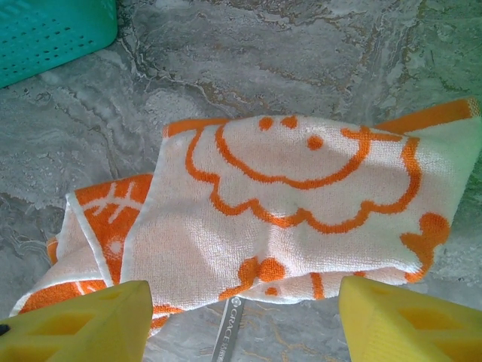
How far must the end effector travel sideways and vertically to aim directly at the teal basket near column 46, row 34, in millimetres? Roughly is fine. 167 to the left; 79 up
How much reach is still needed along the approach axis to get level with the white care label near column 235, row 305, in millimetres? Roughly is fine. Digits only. 90
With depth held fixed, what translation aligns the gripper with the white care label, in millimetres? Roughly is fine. 6 to the left; 105 down
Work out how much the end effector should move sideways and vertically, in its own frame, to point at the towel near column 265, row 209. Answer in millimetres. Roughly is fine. 14 to the right; 25 down
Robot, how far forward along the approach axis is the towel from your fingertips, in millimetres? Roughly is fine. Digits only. 94
